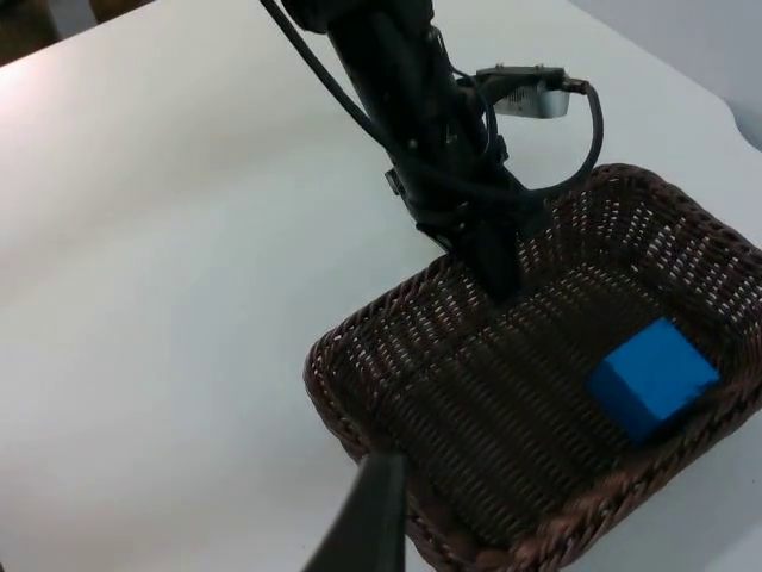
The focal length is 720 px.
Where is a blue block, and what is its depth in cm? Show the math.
Position in the image: (654, 379)
Opposite edges: (609, 413), (690, 345)
Size in pixels = √((690 − 609)² + (413 − 345)²) = 106 px
Actual size ≈ 6.7 cm
Depth = focal length × actual size / size in pixels = 720 × 6.7 / 106 = 45.5 cm
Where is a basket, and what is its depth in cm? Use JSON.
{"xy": [358, 417], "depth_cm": 44.5}
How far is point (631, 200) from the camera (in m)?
0.534
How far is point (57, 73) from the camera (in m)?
0.713
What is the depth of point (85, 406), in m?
0.510
